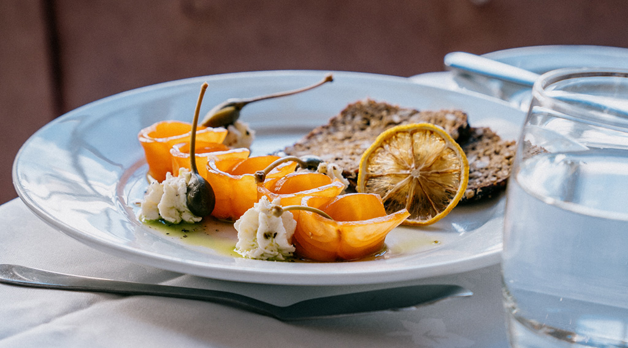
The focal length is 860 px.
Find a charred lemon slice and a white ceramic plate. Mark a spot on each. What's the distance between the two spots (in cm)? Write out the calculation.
Charred lemon slice: pixel (414, 171), depth ≈ 43.2 cm
White ceramic plate: pixel (114, 168), depth ≈ 45.9 cm
Gap across the image ≈ 15.6 cm
Depth gap = 45.9 - 43.2 = 2.7 cm
Straight-line distance = sqrt(gap across the image^2 + depth gap^2) = sqrt(15.6^2 + 2.7^2) = 15.8 cm
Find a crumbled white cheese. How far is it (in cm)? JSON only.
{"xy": [265, 233], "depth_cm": 36.4}
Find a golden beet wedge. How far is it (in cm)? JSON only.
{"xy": [344, 228], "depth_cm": 36.8}
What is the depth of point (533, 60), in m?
0.58
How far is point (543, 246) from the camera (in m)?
0.28
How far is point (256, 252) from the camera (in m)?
0.37
